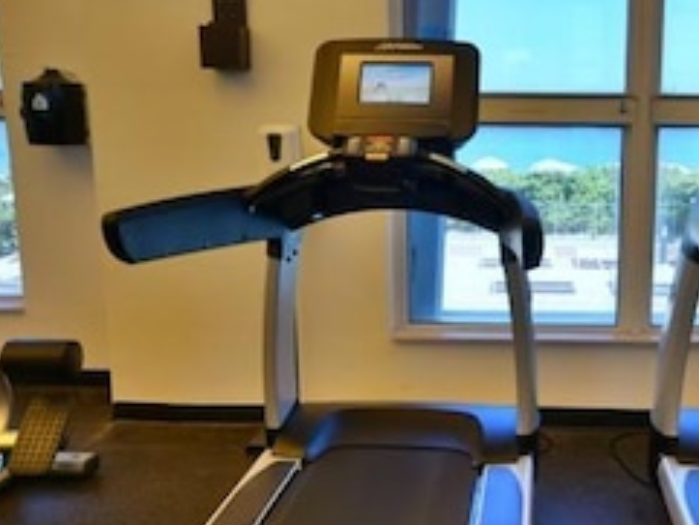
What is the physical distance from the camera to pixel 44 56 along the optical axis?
4.21m

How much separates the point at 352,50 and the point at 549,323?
1.52 m

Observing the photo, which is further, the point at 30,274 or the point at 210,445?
the point at 30,274

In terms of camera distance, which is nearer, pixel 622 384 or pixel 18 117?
pixel 622 384

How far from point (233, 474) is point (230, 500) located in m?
0.69

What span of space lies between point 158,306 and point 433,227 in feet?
3.95

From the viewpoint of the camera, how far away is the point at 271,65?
359 cm

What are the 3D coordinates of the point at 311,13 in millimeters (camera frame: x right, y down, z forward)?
(-125, -971, 3509)

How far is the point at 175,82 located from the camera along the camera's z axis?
12.2ft

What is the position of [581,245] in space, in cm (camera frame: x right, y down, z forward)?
(100, -7, 367)

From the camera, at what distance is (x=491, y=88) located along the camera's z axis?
3562mm

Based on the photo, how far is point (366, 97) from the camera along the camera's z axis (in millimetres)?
2775

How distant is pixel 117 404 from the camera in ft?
13.3

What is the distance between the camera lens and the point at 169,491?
10.9 feet

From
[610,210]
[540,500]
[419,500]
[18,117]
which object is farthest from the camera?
[18,117]

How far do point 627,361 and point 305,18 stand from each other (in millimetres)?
1898

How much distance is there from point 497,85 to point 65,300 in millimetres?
2291

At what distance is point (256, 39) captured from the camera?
358 cm

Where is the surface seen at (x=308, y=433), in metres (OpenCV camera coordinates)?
(-0.12, 0.58, 3.06)

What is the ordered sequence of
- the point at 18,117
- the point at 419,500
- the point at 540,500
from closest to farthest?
the point at 419,500 → the point at 540,500 → the point at 18,117

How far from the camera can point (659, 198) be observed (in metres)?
3.50

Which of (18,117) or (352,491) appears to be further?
(18,117)

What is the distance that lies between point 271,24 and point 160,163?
736mm
